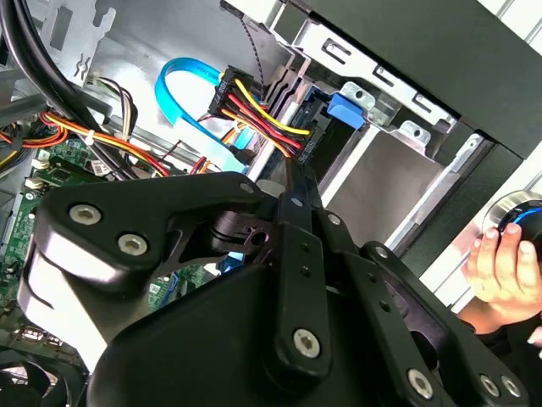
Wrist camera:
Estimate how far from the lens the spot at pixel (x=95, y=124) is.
Around 21.3 centimeters.
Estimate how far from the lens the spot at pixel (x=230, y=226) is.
Around 11.0 centimeters.
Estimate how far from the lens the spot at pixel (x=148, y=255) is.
Around 7.1 centimeters.
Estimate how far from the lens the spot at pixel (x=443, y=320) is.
Around 9.5 centimeters.
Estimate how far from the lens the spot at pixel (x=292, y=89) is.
Around 19.5 centimeters.
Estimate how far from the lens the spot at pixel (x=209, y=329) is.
Around 6.6 centimeters.
